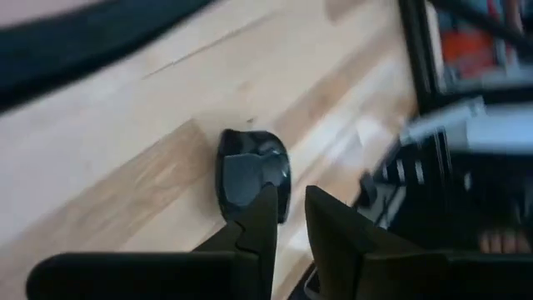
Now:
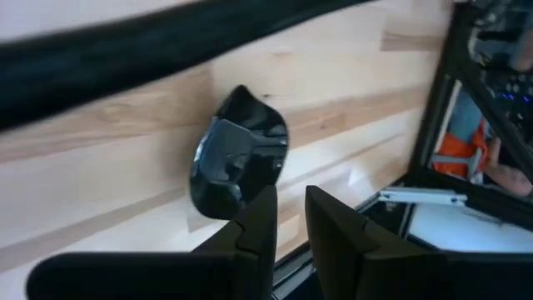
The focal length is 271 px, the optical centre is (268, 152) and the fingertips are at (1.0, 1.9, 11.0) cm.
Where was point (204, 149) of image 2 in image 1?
[223, 184]
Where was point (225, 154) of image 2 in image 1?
[242, 179]
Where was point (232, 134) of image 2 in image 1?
[240, 162]
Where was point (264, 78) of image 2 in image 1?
[240, 110]
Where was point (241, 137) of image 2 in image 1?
[248, 161]
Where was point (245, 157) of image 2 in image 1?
[259, 174]
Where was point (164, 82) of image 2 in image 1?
[170, 155]
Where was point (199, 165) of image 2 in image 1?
[226, 197]
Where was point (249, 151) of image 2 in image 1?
[259, 168]
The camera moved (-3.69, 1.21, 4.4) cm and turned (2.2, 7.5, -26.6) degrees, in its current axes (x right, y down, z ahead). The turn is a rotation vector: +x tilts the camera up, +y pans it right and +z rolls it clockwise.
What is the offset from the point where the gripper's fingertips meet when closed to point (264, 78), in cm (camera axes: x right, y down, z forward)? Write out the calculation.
Same point in image 1: (240, 110)
Lens distortion: small
With the camera's turn undone = (240, 110) rotated by (-2.2, -7.5, 26.6) degrees = (225, 103)
Disparity in x = 225 - 264 = -39 px
Pixels from centre = 225 - 268 = -43 px
Depth = (focal length * move right - pixels from centre * move ahead) / disparity = (271 * (-3.69) - (-43) * 4.4) / (-39) = (-999.99 - (-189.2)) / (-39) = -810.79 / (-39) = 20.8 cm
Right of the camera = (x - centre x) * depth / focal length = (264 - 268) * 20.8 / 271 = -0.3 cm
Down from the camera = (y - centre y) * depth / focal length = (78 - 152) * 20.8 / 271 = -5.7 cm
From the fingertips = (right, down, depth) - fingertips = (-0.3, -5.7, 20.8) - (1.0, 1.9, 11.0) = (-1.3, -7.6, 9.8) cm
Is that point where the fingertips would close? no
